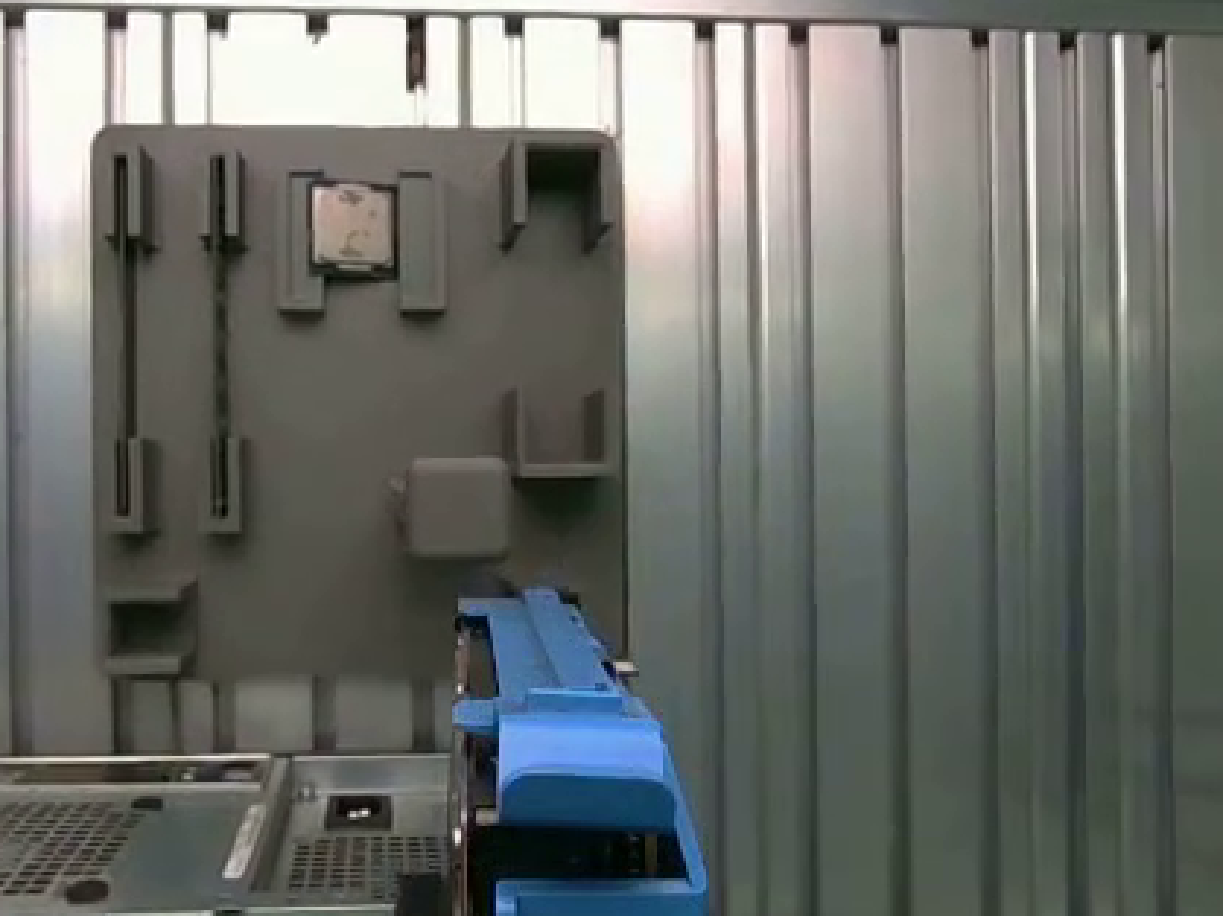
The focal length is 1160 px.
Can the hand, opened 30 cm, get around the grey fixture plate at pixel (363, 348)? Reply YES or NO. YES
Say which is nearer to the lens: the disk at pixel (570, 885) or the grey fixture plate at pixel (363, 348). the disk
